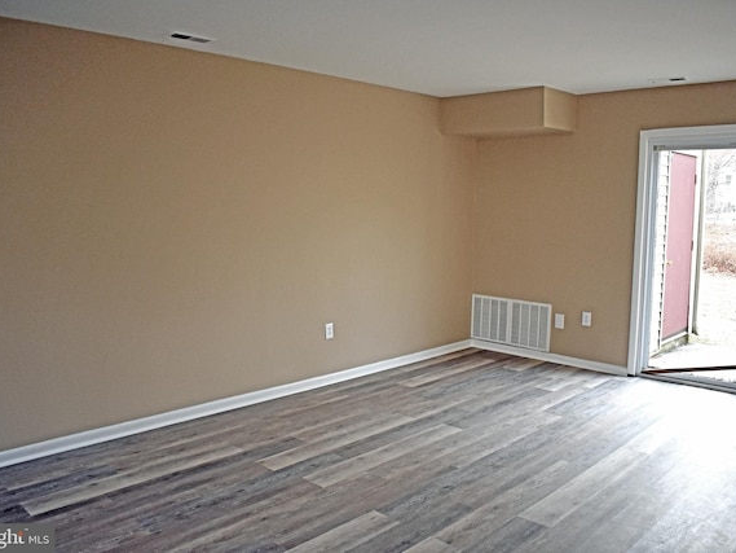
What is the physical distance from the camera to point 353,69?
4.66 meters

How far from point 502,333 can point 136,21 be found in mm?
4233

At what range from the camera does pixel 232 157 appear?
441 centimetres

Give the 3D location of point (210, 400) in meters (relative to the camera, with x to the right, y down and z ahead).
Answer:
(-1.07, 0.84, 4.44)

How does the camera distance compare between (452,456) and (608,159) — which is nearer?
(452,456)

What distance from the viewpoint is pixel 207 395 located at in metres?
4.42

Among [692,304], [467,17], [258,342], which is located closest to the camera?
[467,17]

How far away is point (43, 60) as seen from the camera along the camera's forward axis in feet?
11.7

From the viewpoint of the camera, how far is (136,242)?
398 centimetres

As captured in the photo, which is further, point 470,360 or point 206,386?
point 470,360

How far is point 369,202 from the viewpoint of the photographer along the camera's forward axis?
17.7 feet

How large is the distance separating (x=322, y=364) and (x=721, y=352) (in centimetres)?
331

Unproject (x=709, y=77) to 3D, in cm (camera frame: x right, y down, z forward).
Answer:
(244, -143, 464)

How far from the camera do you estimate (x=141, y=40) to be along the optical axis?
3.90 m

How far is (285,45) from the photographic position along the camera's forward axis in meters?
3.97

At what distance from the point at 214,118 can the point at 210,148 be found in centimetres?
20

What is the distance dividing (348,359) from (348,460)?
5.45 ft

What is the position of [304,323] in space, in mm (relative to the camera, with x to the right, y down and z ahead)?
(-482, 354, 4982)

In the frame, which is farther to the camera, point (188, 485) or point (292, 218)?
point (292, 218)

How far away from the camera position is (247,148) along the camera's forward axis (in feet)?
14.7

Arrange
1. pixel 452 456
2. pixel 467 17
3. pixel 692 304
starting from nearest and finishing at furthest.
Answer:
pixel 467 17 < pixel 452 456 < pixel 692 304

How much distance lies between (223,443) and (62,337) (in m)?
1.10

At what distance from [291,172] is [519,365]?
2658mm
